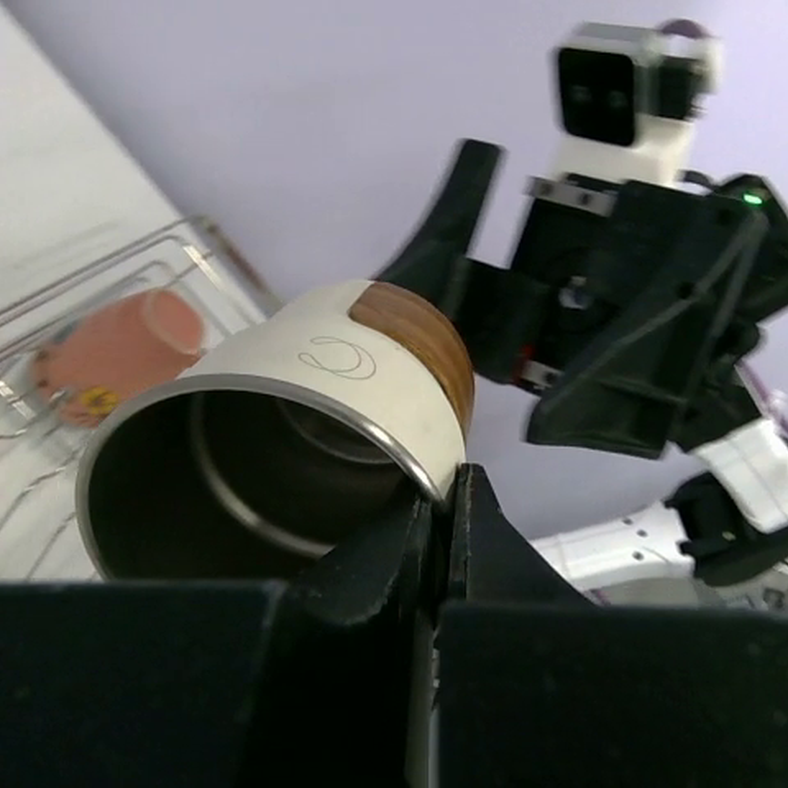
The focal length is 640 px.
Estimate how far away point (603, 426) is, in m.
0.23
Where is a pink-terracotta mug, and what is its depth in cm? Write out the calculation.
Position in the image: (130, 345)
Edge pixels: (45, 397), (193, 308)
Apparent size = sqrt((193 - 45)**2 + (397 - 308)**2) = 173 px
True size ~ 11.5 cm
Distance = focal length * true size / apparent size = 640 * 11.5 / 173 = 42.5 cm
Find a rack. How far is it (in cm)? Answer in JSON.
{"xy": [17, 452], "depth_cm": 44.8}
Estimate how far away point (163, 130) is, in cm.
72.1
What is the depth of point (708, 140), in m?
0.70
